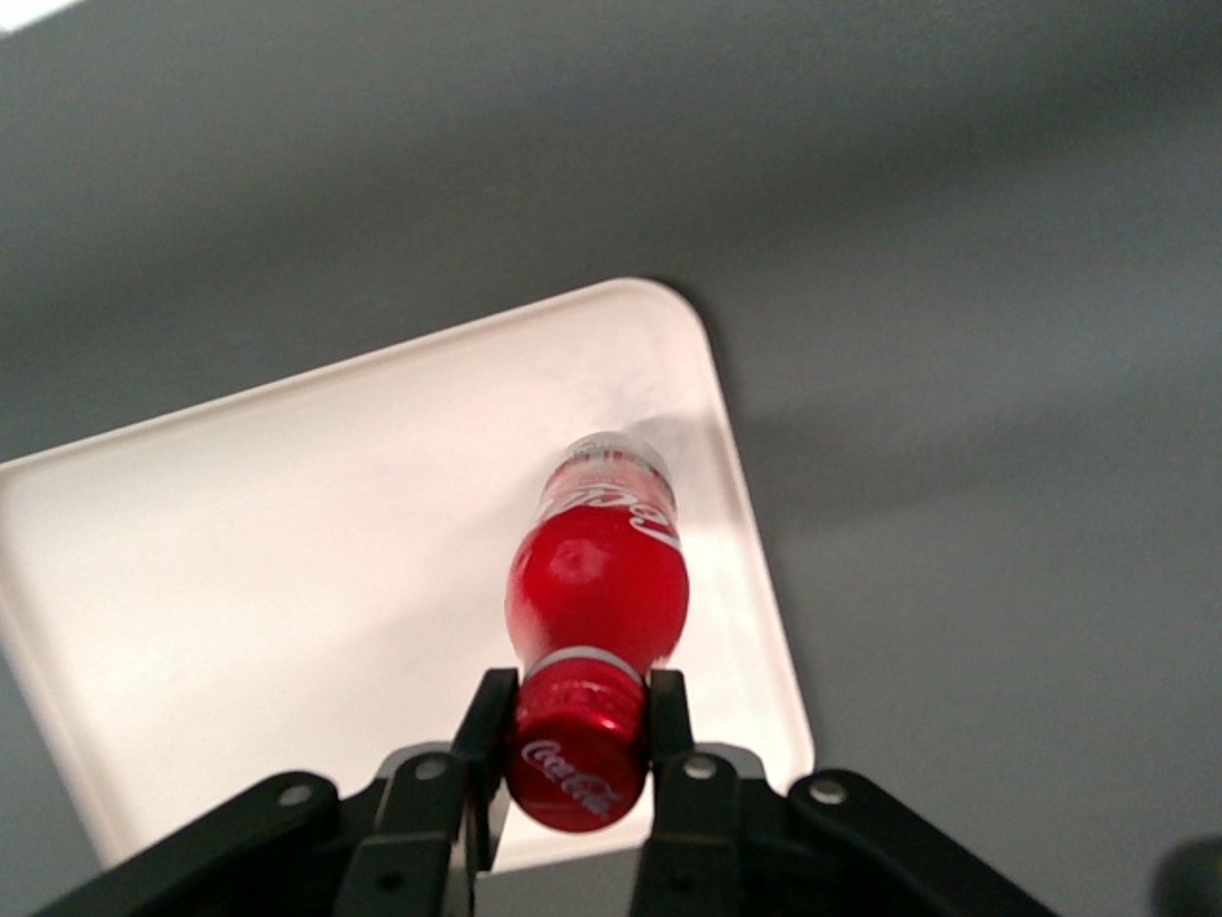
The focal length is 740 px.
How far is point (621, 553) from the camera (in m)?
0.185
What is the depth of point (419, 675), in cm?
35.3
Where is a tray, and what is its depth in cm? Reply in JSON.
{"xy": [252, 581], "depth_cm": 34.9}
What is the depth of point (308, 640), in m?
0.353
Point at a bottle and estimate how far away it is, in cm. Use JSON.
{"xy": [596, 597], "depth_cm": 17.2}
